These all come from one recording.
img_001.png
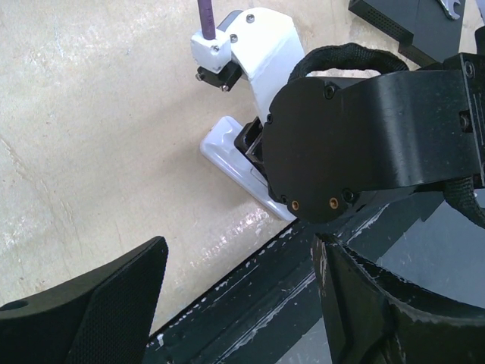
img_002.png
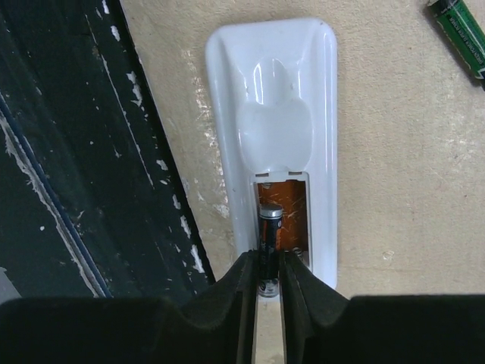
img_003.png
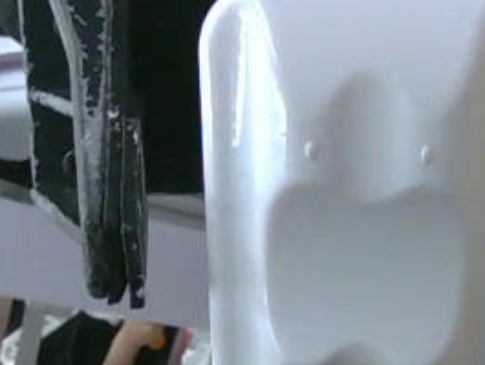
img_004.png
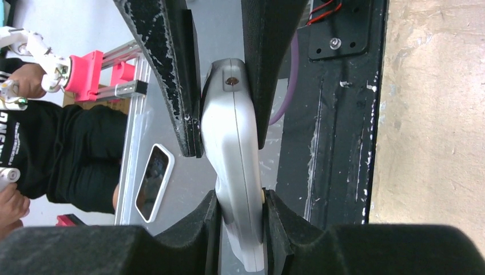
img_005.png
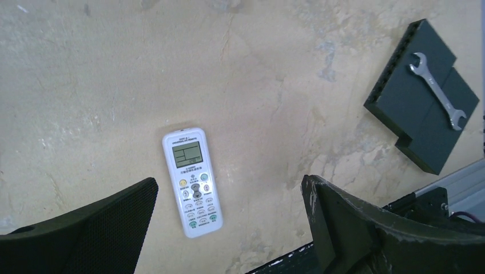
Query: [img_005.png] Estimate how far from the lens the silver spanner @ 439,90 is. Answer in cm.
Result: 39.4 cm
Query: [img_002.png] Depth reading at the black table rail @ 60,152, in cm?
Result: 16.2 cm
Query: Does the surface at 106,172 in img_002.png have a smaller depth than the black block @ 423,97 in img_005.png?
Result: yes
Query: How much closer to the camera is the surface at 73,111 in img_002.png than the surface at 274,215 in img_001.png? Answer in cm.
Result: 21.5 cm
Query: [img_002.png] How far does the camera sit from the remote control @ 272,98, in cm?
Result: 12.0 cm
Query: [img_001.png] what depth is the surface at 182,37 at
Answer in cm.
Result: 33.8 cm
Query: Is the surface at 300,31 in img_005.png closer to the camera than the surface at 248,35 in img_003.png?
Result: no
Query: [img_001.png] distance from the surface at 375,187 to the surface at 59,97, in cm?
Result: 28.6 cm
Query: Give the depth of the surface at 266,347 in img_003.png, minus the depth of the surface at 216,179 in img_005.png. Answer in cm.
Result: -20.0 cm
